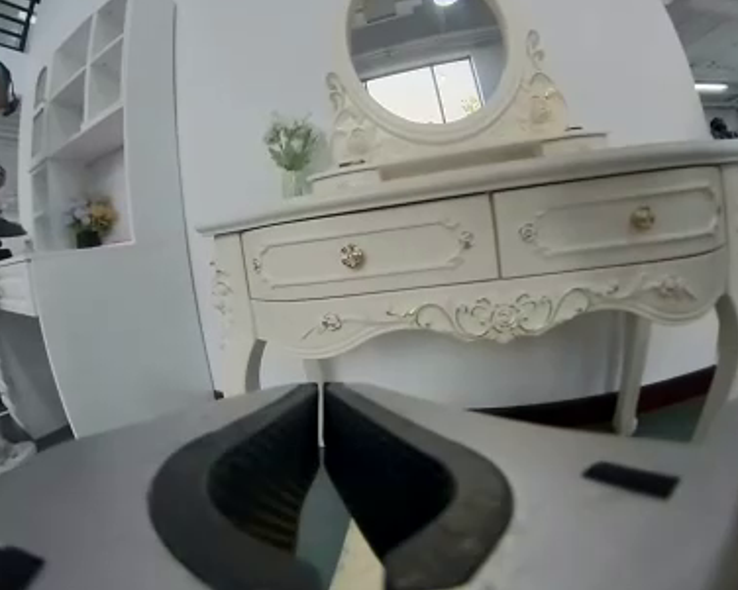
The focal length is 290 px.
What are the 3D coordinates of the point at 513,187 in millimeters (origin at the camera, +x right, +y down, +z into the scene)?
(201, -139, 375)

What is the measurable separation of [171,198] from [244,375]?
0.822m

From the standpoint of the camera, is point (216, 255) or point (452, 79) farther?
point (452, 79)

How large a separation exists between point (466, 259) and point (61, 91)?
1829 mm

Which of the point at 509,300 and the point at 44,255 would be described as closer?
the point at 509,300

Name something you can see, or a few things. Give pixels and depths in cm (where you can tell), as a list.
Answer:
- oval mirror (424,48)
- ornate white dressing table (470,261): 41.2 cm

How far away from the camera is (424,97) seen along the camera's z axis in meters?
0.717

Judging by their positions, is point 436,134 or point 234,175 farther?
point 234,175

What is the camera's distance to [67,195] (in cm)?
93.9

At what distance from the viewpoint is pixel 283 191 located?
755 millimetres

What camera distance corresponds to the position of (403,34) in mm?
671

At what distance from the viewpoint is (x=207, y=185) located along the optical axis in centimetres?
92.6

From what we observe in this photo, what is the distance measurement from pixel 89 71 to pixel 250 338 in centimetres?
136.6

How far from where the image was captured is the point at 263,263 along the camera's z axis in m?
0.450

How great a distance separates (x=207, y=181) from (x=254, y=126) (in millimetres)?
283

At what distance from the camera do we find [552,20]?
0.557 m

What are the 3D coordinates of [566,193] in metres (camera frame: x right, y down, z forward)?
(0.271, -0.125, 0.356)

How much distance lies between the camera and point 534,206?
373mm
